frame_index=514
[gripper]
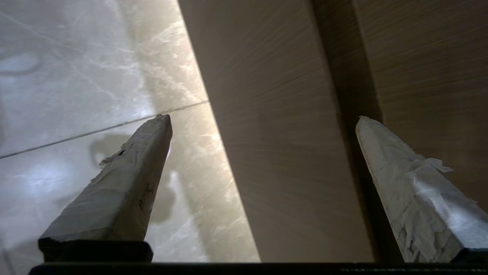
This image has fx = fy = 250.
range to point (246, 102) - 28.3 centimetres
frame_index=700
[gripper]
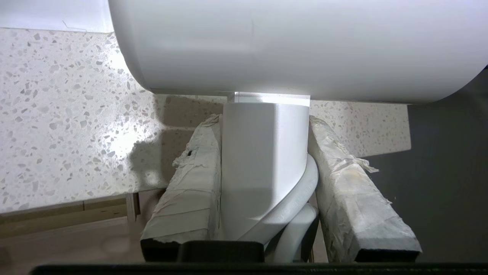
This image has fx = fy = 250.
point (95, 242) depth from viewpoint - 66.9 centimetres
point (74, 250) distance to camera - 65.0 centimetres
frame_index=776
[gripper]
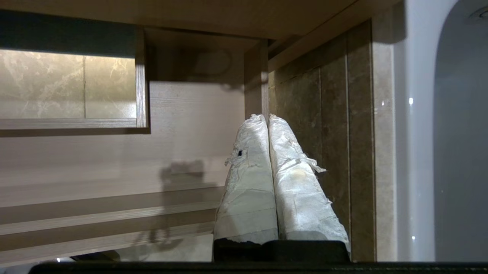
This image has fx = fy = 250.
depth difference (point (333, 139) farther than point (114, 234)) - 11.6 centimetres
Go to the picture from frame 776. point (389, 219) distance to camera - 43.9 centimetres
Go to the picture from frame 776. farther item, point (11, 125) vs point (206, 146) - Point (206, 146)
